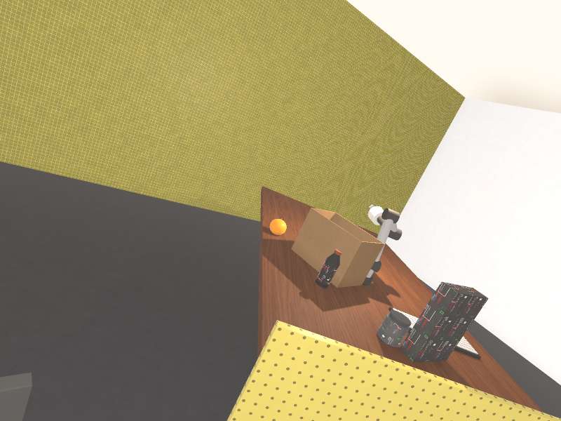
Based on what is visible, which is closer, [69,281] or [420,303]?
[420,303]

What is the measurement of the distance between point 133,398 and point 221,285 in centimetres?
104.4

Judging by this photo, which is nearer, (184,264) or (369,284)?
(369,284)

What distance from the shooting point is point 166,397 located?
4.380ft

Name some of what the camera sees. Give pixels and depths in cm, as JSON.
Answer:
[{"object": "jar", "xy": [393, 328], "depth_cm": 107.1}, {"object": "bottle", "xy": [329, 269], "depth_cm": 127.5}, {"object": "box", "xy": [443, 323], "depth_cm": 103.1}]

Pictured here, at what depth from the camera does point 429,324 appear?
1036 millimetres

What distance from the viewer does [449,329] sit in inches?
41.98

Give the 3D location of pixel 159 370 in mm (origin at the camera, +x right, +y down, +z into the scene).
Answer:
(-529, 701, 1437)

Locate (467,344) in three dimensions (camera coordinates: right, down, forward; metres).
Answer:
(0.755, 0.543, 1.328)

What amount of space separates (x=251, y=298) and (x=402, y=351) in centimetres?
135.6

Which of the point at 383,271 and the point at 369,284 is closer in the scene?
the point at 369,284

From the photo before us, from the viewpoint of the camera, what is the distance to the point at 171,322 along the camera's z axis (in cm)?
174.4

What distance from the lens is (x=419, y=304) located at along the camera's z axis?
1.590 m

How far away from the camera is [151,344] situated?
155.3cm

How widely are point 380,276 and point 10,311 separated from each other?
1707mm

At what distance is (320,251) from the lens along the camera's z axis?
4.696 feet

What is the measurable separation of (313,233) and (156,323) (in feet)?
3.103

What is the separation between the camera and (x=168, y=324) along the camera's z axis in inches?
67.77
